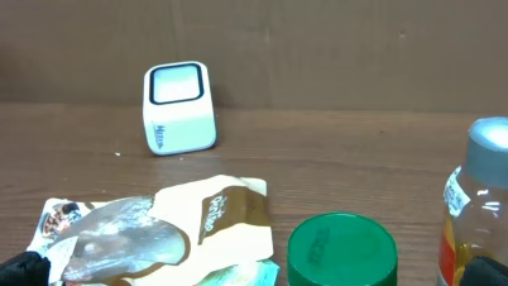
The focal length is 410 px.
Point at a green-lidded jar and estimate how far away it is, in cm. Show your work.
Position in the image: (343, 253)
Endpoints: (290, 283), (396, 283)
Size in the image = 396 - 290 = 106 px
Actual size: about 6.0 cm
Distance = focal length * actual size / size in the image = 410 * 6.0 / 106 = 23.2 cm
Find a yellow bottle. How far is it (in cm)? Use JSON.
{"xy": [492, 208], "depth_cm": 19.9}
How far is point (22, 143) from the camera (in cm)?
61.4
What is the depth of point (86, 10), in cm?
67.8
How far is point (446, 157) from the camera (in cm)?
48.4
